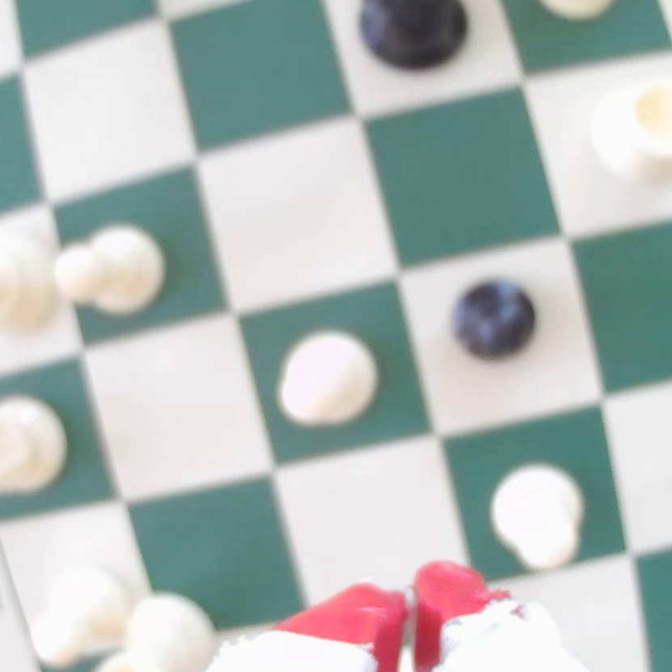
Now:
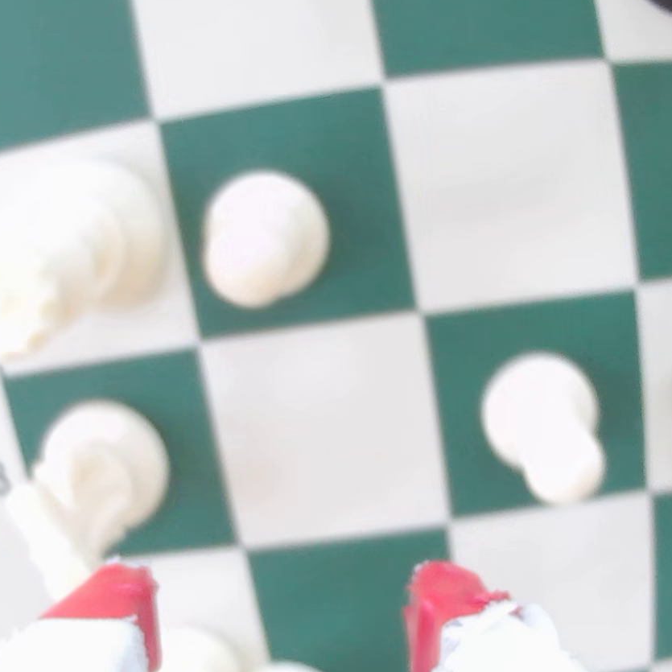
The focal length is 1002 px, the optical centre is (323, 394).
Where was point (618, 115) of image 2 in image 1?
[370, 154]
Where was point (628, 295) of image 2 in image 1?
[392, 282]
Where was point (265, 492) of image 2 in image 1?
[137, 458]
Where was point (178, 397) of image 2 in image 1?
[70, 391]
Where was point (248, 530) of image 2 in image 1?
[125, 488]
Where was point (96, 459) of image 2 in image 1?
[1, 426]
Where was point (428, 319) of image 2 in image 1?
[239, 317]
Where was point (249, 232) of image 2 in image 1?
[83, 248]
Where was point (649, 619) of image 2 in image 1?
[459, 547]
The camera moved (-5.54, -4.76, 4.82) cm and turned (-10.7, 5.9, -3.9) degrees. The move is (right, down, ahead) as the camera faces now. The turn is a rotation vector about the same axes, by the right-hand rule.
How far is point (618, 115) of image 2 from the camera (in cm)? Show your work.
Match in image 1: (370, 154)
Lens distortion: too large to triangulate
Depth by eye ~ 15.1 cm
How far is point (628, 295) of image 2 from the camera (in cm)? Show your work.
Match in image 1: (392, 282)
Lens distortion: too large to triangulate
Depth by eye ~ 16.0 cm
